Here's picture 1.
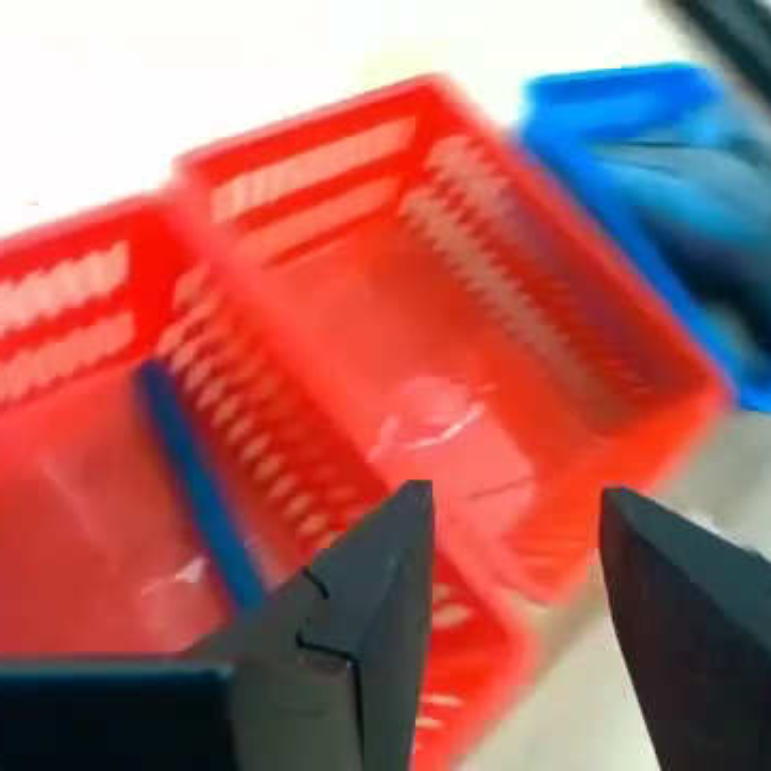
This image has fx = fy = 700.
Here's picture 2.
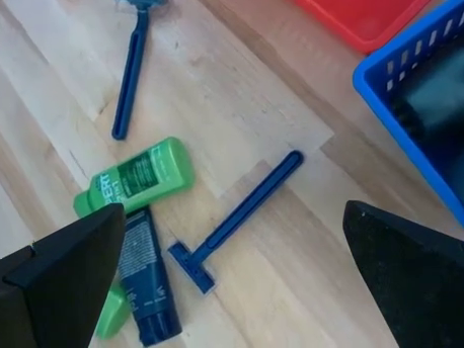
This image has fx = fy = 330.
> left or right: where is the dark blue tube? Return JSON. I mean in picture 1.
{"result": "left"}
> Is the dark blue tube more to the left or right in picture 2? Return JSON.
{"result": "left"}
